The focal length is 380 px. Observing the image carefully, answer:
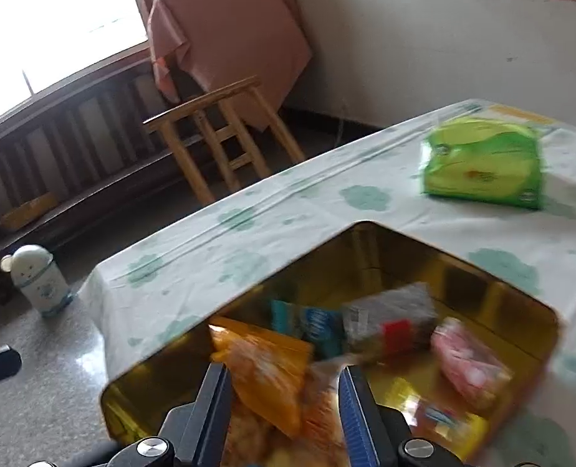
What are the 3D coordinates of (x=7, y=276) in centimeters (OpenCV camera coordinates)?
(-167.1, 20.9, 184.0)

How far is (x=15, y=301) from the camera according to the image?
1.81 metres

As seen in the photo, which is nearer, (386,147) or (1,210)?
(386,147)

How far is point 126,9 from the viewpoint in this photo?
230.3 cm

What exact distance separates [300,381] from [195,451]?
14.6 cm

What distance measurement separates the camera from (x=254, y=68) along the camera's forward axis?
6.620 ft

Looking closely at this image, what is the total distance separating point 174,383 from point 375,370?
0.457 ft

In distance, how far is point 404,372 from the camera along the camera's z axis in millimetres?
229

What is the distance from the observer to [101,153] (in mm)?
2373

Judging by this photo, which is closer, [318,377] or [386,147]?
[318,377]

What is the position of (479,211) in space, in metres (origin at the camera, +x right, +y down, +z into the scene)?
(0.192, -0.026, 0.353)

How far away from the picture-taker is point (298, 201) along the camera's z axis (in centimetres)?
46.0

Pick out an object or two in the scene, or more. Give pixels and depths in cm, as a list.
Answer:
- orange snack packet [269, 371]: 20.1 cm
- gold tin tray [412, 253]: 26.9 cm
- green tissue pack [484, 162]: 34.6 cm

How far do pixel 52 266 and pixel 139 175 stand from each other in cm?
74.5

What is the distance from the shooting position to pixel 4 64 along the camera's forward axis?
1982 millimetres

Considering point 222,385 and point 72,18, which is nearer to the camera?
point 222,385

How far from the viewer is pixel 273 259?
0.37 m

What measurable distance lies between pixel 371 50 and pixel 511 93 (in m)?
0.80
